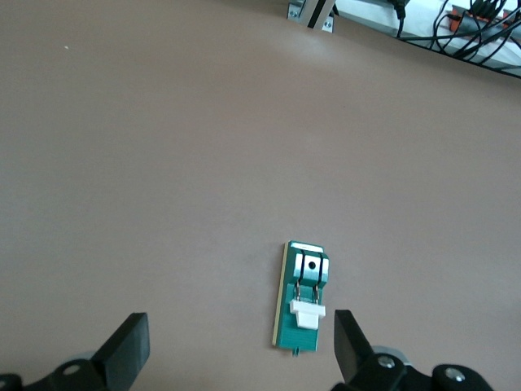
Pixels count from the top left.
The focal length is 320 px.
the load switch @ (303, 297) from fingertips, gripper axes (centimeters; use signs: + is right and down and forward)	(5, 6, 18)
